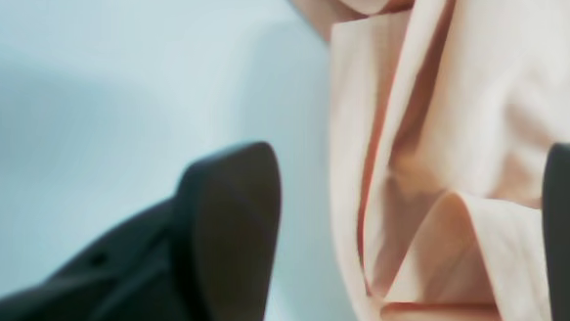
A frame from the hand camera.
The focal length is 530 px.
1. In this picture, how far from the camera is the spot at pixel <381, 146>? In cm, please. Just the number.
22.2
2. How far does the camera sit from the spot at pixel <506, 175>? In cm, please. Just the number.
20.6
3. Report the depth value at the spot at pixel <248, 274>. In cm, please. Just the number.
10.3
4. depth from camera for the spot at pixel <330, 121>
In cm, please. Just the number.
22.7
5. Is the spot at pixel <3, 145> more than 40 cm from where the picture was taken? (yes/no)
No
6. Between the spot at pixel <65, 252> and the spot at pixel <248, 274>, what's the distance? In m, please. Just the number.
0.187
